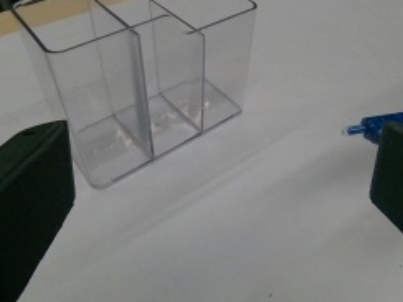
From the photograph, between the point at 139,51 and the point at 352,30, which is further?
the point at 352,30

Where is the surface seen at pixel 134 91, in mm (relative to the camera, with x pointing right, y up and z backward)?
(-36, 32, -191)

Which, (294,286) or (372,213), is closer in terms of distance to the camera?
(294,286)

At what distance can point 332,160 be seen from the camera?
243 mm

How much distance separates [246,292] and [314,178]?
0.088 metres

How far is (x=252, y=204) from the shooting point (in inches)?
8.64

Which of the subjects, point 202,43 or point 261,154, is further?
point 261,154

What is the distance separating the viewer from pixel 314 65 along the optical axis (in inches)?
12.44

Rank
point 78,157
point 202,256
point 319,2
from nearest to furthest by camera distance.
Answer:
1. point 202,256
2. point 78,157
3. point 319,2

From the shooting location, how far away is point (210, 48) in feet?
0.681

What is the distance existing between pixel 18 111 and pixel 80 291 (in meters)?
0.158

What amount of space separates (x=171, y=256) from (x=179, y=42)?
0.116 metres

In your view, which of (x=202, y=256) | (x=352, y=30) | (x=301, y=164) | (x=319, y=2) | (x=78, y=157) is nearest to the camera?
(x=202, y=256)

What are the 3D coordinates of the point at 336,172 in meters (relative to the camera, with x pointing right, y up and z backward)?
(0.088, -0.014, -0.236)

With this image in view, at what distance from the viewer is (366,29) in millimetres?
359

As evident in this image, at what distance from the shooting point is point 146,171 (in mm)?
235

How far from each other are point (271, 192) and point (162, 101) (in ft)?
0.288

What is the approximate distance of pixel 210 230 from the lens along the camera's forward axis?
20.7 cm

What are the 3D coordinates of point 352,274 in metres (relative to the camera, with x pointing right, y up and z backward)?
(0.079, -0.065, -0.191)

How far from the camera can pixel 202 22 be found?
24.4cm

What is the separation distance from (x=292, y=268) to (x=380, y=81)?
0.193m

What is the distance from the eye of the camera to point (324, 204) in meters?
0.220

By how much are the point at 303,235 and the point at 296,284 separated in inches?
1.17
